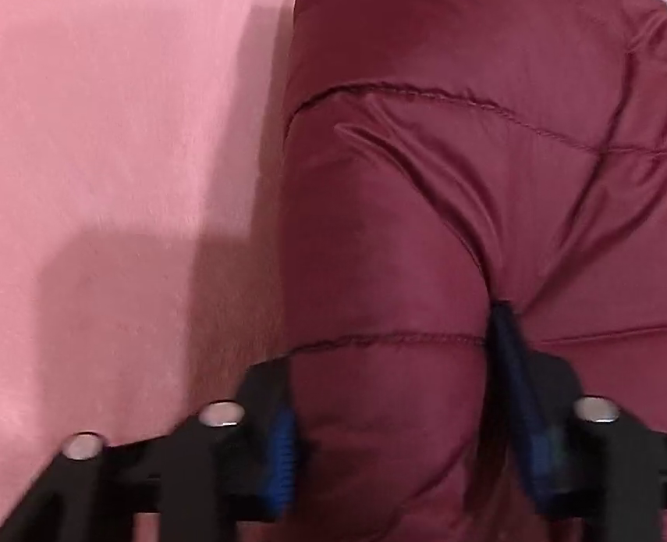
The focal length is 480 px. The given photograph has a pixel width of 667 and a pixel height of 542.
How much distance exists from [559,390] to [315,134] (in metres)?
0.08

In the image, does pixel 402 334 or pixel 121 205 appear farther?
pixel 121 205

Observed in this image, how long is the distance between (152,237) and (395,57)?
0.324 feet

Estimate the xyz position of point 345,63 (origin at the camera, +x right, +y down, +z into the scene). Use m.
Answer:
(0.002, -0.055, 0.121)

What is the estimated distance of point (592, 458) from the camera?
0.226ft

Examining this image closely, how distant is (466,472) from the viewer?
100mm

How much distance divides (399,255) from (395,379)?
0.088 ft

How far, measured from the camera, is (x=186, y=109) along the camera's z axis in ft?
0.58

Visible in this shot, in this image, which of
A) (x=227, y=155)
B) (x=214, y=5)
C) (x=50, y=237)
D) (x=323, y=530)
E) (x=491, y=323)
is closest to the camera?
(x=323, y=530)

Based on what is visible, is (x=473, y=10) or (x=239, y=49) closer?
(x=473, y=10)

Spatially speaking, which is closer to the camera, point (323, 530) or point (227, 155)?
point (323, 530)

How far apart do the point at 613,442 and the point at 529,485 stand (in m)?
0.02

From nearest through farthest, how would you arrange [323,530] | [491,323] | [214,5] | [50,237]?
[323,530], [491,323], [50,237], [214,5]

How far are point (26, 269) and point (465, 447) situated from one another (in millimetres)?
146

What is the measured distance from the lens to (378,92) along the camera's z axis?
115 millimetres

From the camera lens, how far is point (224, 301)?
156mm

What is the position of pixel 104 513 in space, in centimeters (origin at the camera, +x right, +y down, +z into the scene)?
(-3.9, 4.1, 6.7)

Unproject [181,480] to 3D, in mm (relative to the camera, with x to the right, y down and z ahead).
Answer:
(-25, 33, 68)

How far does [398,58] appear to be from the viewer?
11.7 cm

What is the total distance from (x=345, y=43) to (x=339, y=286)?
2.71 inches

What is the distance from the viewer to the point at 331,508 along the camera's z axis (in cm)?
9.3

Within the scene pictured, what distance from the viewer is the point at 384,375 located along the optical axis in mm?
96

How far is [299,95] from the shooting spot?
127 millimetres
